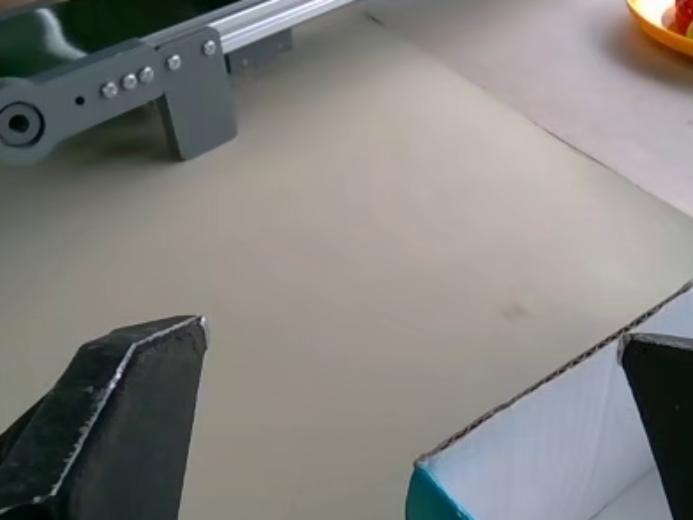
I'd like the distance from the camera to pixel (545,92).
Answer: 45.2 centimetres.
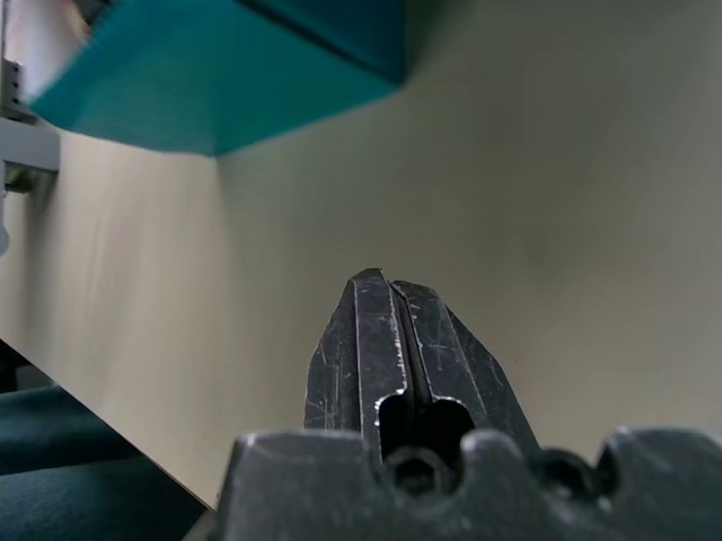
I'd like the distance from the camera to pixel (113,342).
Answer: 31.0 centimetres.
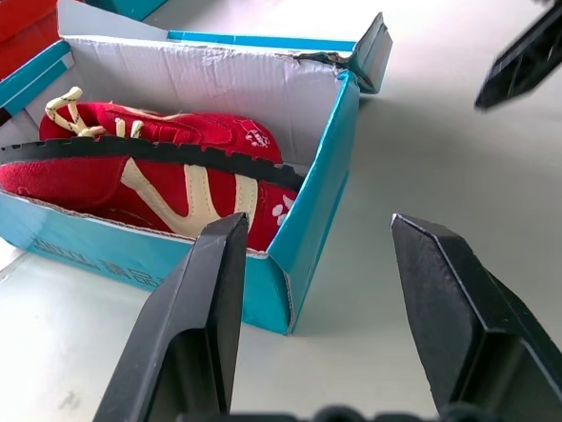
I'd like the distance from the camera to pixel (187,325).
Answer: 6.1 centimetres.
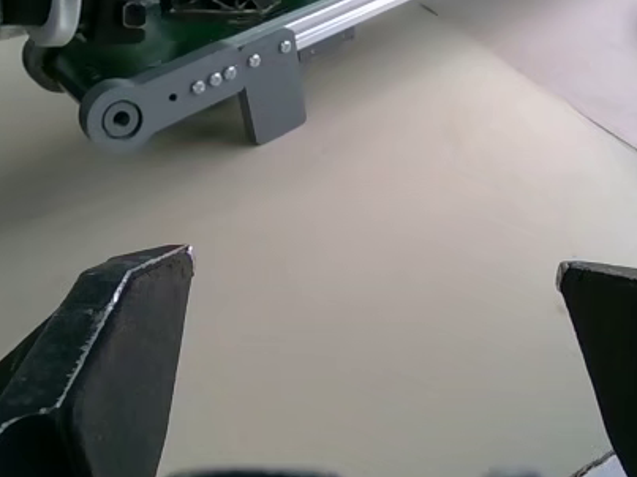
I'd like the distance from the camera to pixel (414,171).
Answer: 36.4 centimetres.
